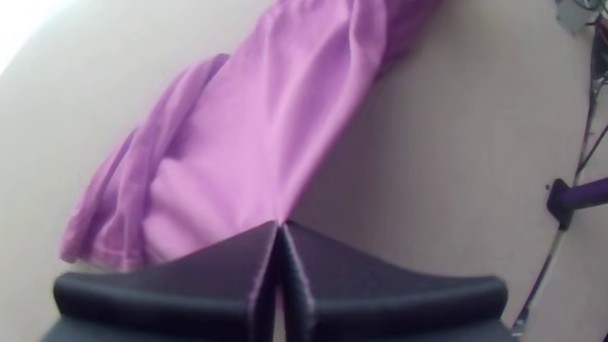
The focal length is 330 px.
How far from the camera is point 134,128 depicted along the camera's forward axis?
1.031 ft

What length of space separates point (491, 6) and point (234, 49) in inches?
14.58

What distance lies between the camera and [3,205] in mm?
286

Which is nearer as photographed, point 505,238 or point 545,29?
point 505,238

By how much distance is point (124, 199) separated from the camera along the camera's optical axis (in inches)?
10.43

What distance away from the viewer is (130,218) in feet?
0.865

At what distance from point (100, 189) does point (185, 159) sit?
3.79 inches

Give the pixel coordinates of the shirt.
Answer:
[273, 91]

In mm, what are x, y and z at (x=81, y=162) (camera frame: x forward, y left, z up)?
(305, 249, 4)

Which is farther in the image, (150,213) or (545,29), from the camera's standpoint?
(545,29)

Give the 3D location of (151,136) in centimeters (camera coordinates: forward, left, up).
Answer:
(28.0, 14.2, 3.1)

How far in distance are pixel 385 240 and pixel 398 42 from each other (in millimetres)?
220

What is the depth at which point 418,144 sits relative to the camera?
32.5 centimetres

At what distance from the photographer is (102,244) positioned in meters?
0.267

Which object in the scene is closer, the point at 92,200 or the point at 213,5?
the point at 92,200

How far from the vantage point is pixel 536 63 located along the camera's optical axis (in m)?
0.358

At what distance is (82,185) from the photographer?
0.984 ft

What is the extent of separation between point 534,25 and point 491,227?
0.324 meters
